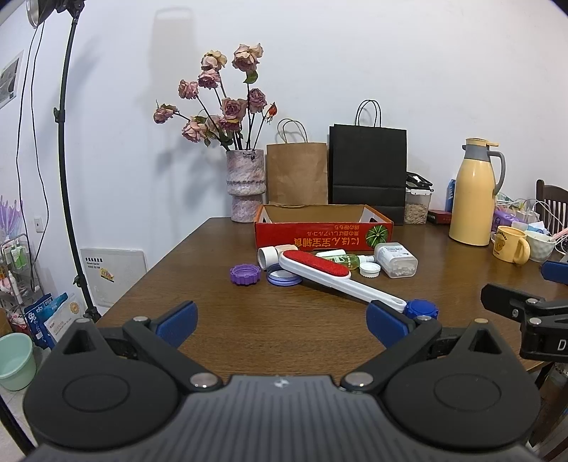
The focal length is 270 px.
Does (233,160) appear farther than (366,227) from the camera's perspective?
Yes

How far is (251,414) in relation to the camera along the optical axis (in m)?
0.047

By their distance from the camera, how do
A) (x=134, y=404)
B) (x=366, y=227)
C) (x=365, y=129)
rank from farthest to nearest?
(x=365, y=129) → (x=366, y=227) → (x=134, y=404)

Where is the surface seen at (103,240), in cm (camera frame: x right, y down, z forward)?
(-86.0, 1.7, 106.0)

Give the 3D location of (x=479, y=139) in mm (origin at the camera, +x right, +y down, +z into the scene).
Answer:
(571, -283, 576)

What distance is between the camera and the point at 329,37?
30.42 inches

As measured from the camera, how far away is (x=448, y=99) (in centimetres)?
81.0

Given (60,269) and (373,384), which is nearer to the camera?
(373,384)

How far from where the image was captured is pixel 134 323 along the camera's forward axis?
0.086 metres

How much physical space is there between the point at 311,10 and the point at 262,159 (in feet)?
2.128

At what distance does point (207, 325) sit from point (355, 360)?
0.205m

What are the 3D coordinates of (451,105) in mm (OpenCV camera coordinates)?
(679, -531, 818)

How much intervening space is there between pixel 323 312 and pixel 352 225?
27.9 cm

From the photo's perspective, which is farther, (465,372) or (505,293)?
(505,293)

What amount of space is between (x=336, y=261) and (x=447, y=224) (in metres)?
0.624

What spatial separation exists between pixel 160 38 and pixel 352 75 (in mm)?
792

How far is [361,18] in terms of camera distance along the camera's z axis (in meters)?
0.733

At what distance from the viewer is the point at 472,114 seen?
0.817 meters

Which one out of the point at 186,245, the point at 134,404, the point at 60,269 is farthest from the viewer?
the point at 60,269

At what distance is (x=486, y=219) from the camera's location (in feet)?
2.000

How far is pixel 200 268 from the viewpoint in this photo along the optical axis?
53.7 centimetres

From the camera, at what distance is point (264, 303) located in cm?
40.8

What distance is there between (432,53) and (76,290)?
83.33 inches
